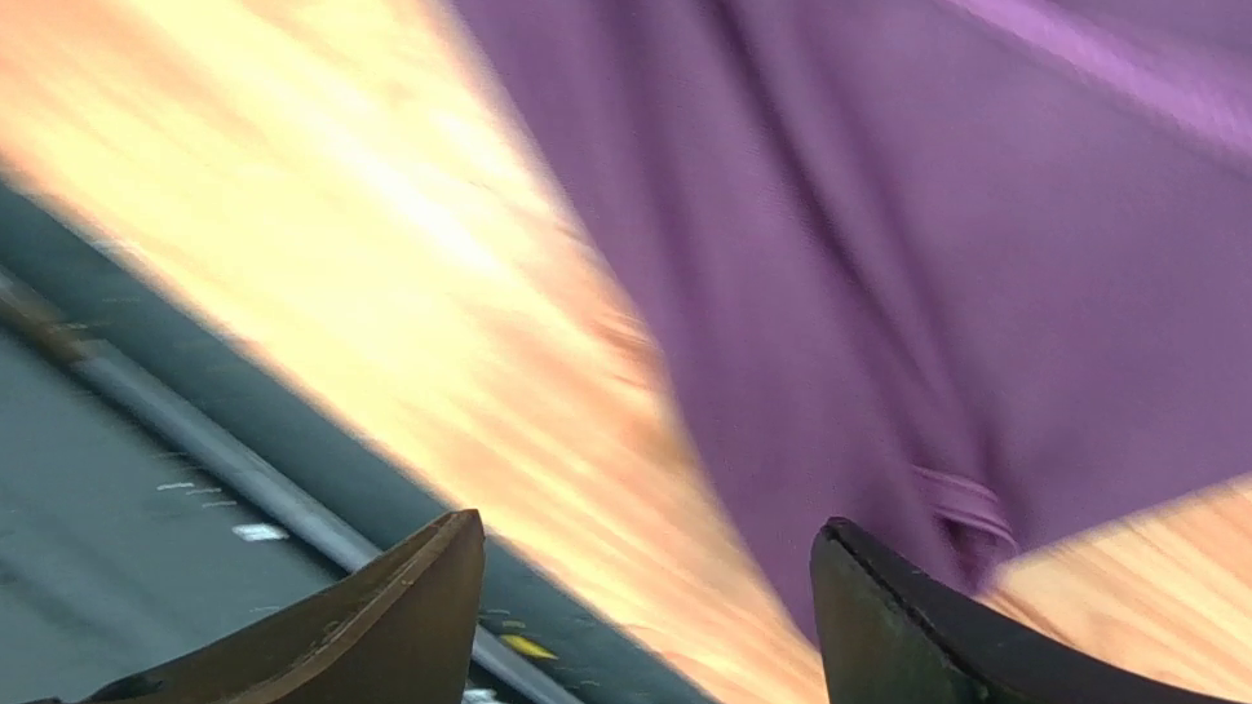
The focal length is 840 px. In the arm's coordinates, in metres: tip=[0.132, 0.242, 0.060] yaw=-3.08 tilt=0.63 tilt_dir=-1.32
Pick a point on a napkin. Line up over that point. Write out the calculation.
Napkin: pixel (1034, 269)
Where the gripper would land: (673, 459)
Offset right in the picture ≈ 0.075 m
Offset up in the picture ≈ 0.043 m
Picture right, in the arm's axes = (cos(yaw), sin(yaw)) = (cos(-3.08), sin(-3.08)) = (-0.998, -0.062)
Picture up, in the arm's axes = (-sin(yaw), cos(yaw)) = (0.062, -0.998)
Move = offset right · picture right + offset up · picture up = 0.075 · (-0.998, -0.062) + 0.043 · (0.062, -0.998) = (-0.072, -0.048) m
New position = tip + move = (0.132, 0.242) + (-0.072, -0.048) = (0.060, 0.194) m
Distance to move = √((-0.072)² + (-0.048)²) = 0.087 m
Lined up to begin with (within 0.02 m)? 0.087 ≥ 0.02, so no
